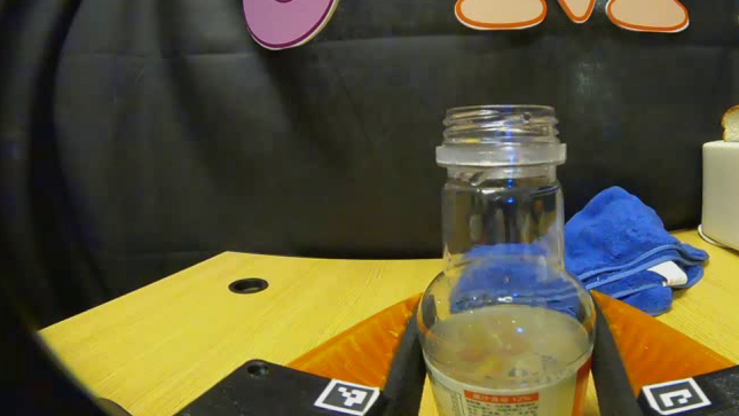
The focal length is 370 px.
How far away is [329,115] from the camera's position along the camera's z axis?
48.2 centimetres

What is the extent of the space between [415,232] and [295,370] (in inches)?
16.49

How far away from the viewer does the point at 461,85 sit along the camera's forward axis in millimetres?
414

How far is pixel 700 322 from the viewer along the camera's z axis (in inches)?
7.86

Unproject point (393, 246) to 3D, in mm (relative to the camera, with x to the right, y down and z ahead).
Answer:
(32, 63, 525)

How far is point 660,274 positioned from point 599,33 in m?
0.34

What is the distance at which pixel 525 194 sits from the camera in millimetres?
91

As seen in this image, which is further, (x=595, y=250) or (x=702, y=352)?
(x=595, y=250)

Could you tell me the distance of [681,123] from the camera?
1.097 feet

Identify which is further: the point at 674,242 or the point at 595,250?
the point at 595,250

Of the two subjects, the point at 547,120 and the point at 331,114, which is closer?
the point at 547,120

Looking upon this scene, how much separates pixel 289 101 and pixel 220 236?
0.965 ft

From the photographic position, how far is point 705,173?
0.33 m

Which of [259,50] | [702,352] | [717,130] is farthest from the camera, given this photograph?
[259,50]

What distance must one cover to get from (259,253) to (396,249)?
0.25m

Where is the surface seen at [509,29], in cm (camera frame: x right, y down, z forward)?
(15.8, -24.6, 37.0)

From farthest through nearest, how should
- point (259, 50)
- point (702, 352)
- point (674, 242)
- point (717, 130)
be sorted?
point (259, 50), point (717, 130), point (674, 242), point (702, 352)

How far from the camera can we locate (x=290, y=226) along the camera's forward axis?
566 mm

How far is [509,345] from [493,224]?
4.2cm

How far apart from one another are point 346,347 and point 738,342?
0.895ft

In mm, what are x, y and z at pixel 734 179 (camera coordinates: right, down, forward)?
(403, -13, 261)

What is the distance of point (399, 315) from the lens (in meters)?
0.14

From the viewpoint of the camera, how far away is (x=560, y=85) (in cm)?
37.8
